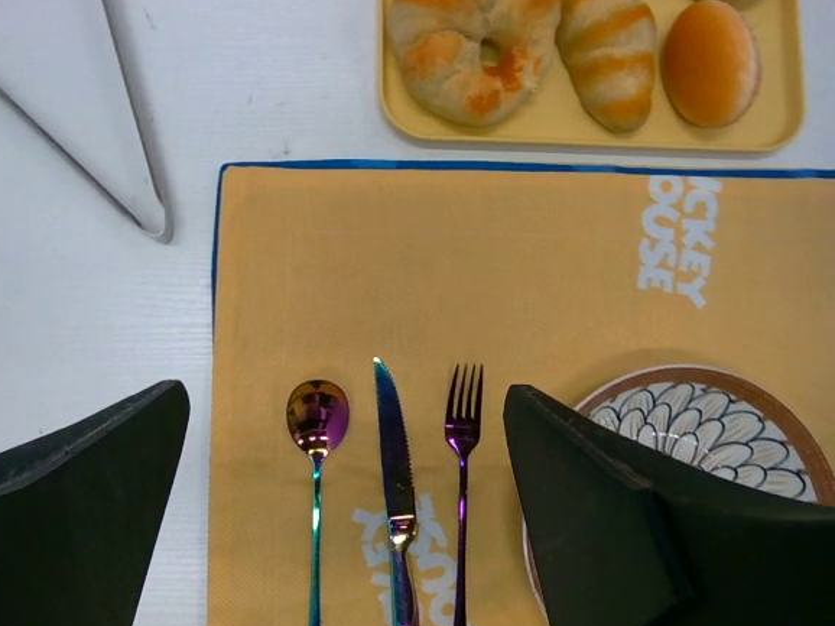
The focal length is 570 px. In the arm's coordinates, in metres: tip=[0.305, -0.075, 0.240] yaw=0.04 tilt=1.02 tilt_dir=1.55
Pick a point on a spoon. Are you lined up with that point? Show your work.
Spoon: at (317, 406)
Going straight down, the gripper lands at: (328, 402)
Offset right in the image ~ -0.007 m
Offset up in the image ~ -0.003 m
Image right, in the arm's axes = (cos(yaw), sin(yaw)) = (cos(0.04), sin(0.04)) = (0.999, 0.040)
Image up, in the arm's axes = (-sin(yaw), cos(yaw)) = (-0.040, 0.999)
Move = offset right * image right + offset up * image up = -0.007 * (0.999, 0.040) + (-0.003) * (-0.040, 0.999) = (-0.007, -0.003) m
New position = tip + move = (0.305, -0.075) + (-0.007, -0.003) = (0.298, -0.078) m
Distance to move = sqrt((-0.007)**2 + (-0.003)**2) = 0.008 m
Lined up (within 0.02 m)? 0.008 < 0.02, so yes
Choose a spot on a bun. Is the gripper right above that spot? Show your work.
Bun: at (441, 18)
Going straight down, the gripper lands at: (328, 402)
Offset right in the image ~ 0.064 m
Offset up in the image ~ 0.235 m
Image right, in the arm's axes = (cos(yaw), sin(yaw)) = (cos(0.04), sin(0.04)) = (0.999, 0.040)
Image up, in the arm's axes = (-sin(yaw), cos(yaw)) = (-0.040, 0.999)
Move = offset right * image right + offset up * image up = 0.064 * (0.999, 0.040) + 0.235 * (-0.040, 0.999) = (0.055, 0.237) m
New position = tip + move = (0.305, -0.075) + (0.055, 0.237) = (0.360, 0.162) m
Distance to move = sqrt(0.055**2 + 0.237**2) = 0.243 m
Lined up (within 0.02 m)? 0.243 >= 0.02, so no
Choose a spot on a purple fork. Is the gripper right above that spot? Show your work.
Purple fork: at (464, 415)
Going straight down, the gripper lands at: (328, 402)
Offset right in the image ~ 0.090 m
Offset up in the image ~ -0.009 m
Image right, in the arm's axes = (cos(yaw), sin(yaw)) = (cos(0.04), sin(0.04)) = (0.999, 0.040)
Image up, in the arm's axes = (-sin(yaw), cos(yaw)) = (-0.040, 0.999)
Move = offset right * image right + offset up * image up = 0.090 * (0.999, 0.040) + (-0.009) * (-0.040, 0.999) = (0.090, -0.005) m
New position = tip + move = (0.305, -0.075) + (0.090, -0.005) = (0.395, -0.080) m
Distance to move = sqrt(0.090**2 + (-0.005)**2) = 0.090 m
Lined up (within 0.02 m)? 0.090 >= 0.02, so no
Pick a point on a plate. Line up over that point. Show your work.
Plate: at (551, 119)
Going straight down, the gripper lands at: (328, 402)
Offset right in the image ~ 0.154 m
Offset up in the image ~ 0.199 m
Image right, in the arm's axes = (cos(yaw), sin(yaw)) = (cos(0.04), sin(0.04)) = (0.999, 0.040)
Image up, in the arm's axes = (-sin(yaw), cos(yaw)) = (-0.040, 0.999)
Move = offset right * image right + offset up * image up = 0.154 * (0.999, 0.040) + 0.199 * (-0.040, 0.999) = (0.146, 0.205) m
New position = tip + move = (0.305, -0.075) + (0.146, 0.205) = (0.451, 0.130) m
Distance to move = sqrt(0.146**2 + 0.205**2) = 0.252 m
Already lined up (within 0.02 m)? 0.252 >= 0.02, so no
